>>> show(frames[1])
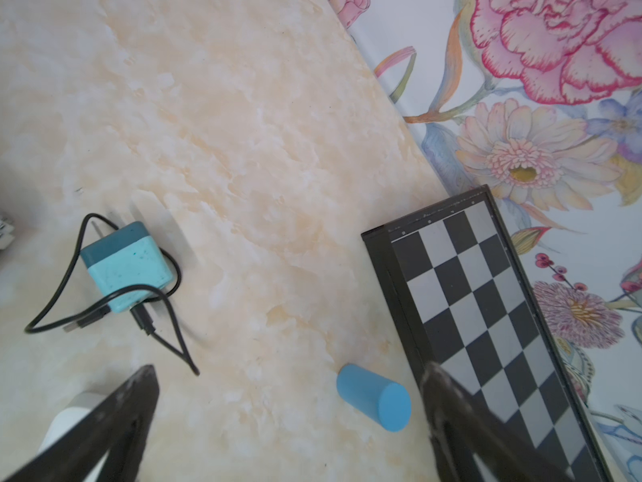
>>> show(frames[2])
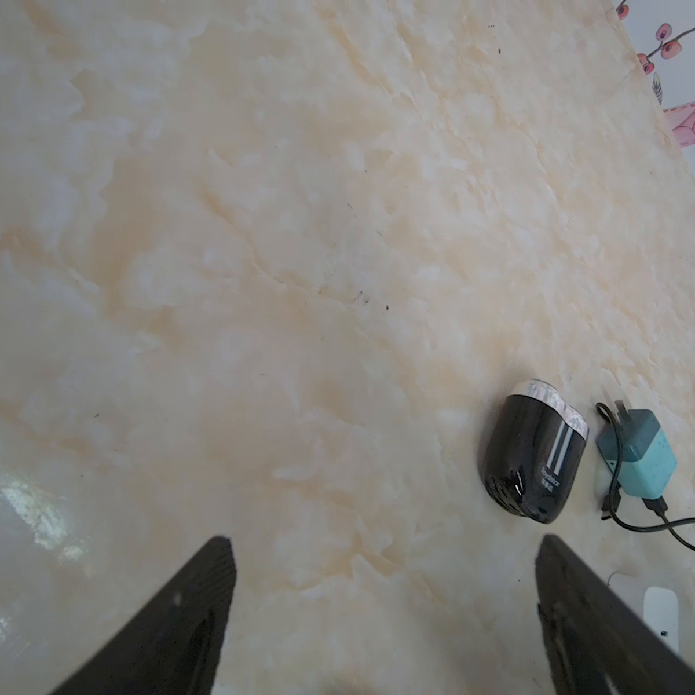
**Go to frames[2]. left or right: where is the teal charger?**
right

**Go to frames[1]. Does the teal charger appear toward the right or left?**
left

